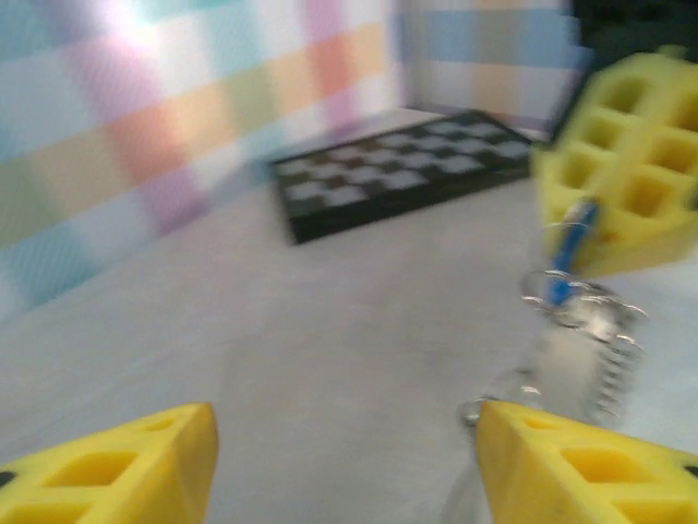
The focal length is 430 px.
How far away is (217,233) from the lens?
0.595 meters

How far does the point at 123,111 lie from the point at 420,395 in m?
0.488

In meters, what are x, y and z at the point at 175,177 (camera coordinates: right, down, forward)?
(-0.239, -0.123, 0.609)

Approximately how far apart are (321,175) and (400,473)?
16.00 inches

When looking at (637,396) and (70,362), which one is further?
(70,362)

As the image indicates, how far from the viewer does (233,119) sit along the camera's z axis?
645 millimetres

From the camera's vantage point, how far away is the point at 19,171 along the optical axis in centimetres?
47.8

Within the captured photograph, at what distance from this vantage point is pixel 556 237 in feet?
0.433

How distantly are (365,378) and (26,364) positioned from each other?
1.187 ft

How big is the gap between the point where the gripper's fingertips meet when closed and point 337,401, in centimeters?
27.4

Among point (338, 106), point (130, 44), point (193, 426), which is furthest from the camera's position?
point (338, 106)

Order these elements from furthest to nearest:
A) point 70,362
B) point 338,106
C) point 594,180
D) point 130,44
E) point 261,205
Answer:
point 338,106 > point 261,205 > point 130,44 > point 70,362 > point 594,180

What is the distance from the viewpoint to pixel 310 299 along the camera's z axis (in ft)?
1.504

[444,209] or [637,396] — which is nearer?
[637,396]

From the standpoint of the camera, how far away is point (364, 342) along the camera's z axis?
40.0cm

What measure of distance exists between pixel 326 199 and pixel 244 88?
24.4 cm

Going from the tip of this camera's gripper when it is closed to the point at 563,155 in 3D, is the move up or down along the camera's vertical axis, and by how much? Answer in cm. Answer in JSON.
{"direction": "up", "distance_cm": 6.9}

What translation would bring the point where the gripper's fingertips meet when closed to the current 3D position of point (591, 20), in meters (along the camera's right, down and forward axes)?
(0.085, -0.119, 0.052)

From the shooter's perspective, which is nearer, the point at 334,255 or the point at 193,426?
the point at 193,426

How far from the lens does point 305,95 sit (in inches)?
28.58

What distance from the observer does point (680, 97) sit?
0.112 meters

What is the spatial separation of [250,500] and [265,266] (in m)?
0.273

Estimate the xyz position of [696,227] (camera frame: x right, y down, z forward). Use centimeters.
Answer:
(9.3, -0.9, 11.1)

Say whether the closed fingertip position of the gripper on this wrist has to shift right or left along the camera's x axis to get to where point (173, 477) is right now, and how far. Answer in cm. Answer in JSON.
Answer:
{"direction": "left", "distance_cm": 3.0}

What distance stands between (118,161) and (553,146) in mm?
555

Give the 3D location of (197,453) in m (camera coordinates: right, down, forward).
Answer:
(-0.029, 0.038, 0.084)

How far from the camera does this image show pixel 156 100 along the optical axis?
0.558 metres
